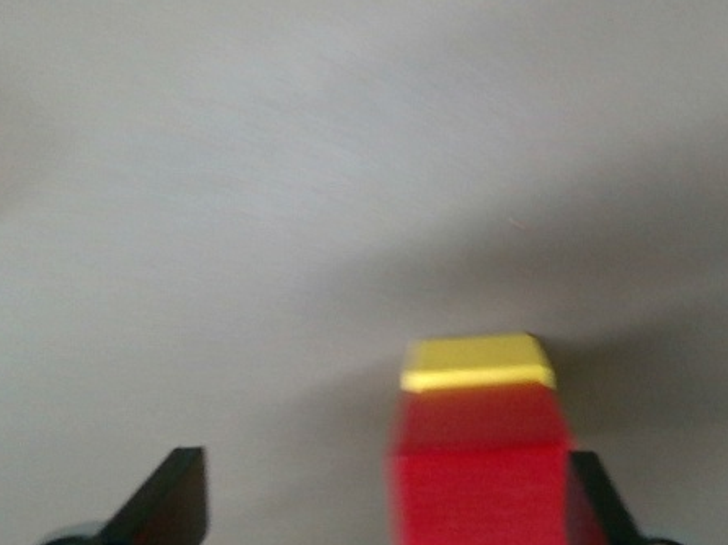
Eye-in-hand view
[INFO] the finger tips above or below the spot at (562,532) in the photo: above
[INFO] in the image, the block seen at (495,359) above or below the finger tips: above
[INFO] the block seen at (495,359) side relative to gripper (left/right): right
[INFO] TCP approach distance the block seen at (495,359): 7.5 cm
